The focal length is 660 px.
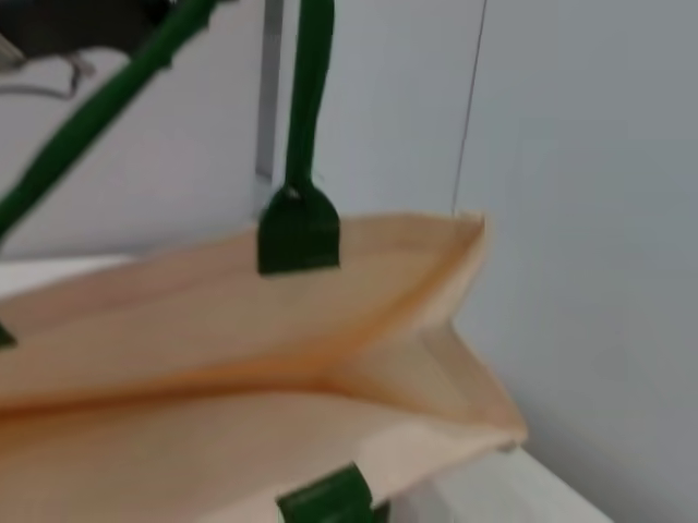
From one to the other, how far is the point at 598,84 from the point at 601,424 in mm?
231

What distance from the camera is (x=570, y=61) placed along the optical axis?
0.456 metres

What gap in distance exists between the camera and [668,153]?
0.398 metres

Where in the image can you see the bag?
(274, 360)

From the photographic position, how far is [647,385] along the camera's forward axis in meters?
0.428

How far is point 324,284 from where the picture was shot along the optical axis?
1.143ft

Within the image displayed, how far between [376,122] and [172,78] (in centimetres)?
27.0

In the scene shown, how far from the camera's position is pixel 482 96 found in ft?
1.780

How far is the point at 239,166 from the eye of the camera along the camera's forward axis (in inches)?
34.31

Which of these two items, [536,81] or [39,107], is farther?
[39,107]

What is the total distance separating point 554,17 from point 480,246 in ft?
0.778

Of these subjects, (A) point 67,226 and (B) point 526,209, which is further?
(A) point 67,226

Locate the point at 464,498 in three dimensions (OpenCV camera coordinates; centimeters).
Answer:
(6.5, 14.2, 40.1)

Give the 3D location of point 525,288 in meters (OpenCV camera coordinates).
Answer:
(0.133, 0.020, 0.520)

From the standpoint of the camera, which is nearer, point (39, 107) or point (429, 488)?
point (429, 488)

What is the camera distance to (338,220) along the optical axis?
0.308 m

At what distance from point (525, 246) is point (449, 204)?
100mm

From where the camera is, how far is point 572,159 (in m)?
0.464
